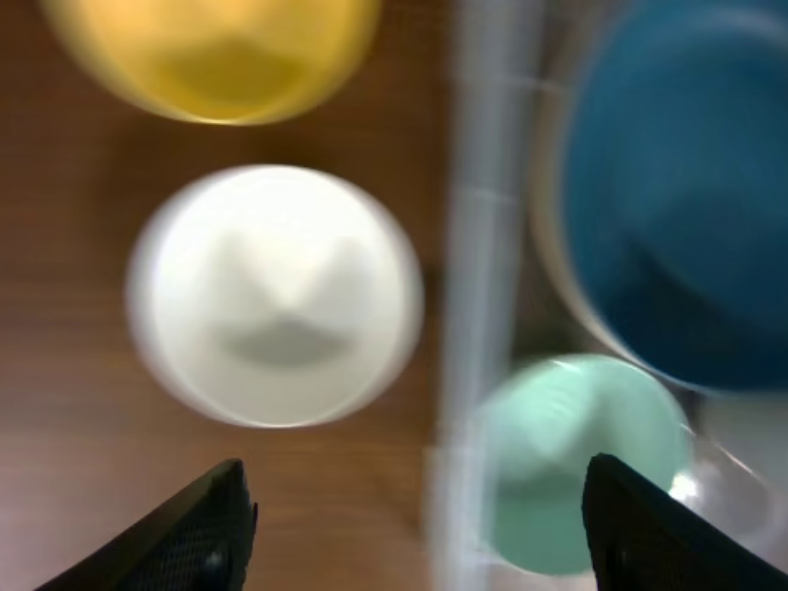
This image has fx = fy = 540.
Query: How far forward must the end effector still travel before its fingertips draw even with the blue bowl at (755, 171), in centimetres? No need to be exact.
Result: 22 centimetres.
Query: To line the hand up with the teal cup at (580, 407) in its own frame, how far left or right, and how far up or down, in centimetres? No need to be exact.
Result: 9 centimetres right, 12 centimetres down.
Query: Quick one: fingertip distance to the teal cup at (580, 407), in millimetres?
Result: 238 millimetres.
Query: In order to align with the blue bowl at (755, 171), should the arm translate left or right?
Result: Right.
